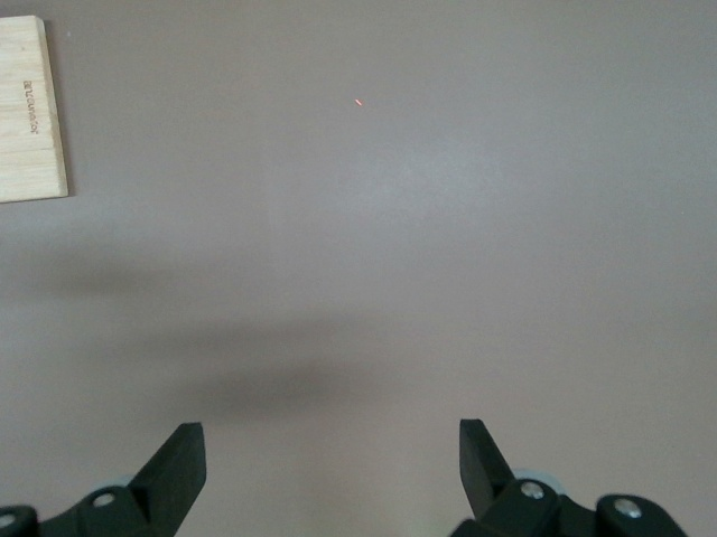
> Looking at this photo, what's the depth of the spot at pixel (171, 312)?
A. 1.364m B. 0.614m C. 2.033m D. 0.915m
B
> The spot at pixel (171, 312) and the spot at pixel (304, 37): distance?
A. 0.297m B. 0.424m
B
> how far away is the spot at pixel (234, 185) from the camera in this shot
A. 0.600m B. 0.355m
A
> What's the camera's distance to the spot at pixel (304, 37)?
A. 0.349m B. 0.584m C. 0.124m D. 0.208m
B
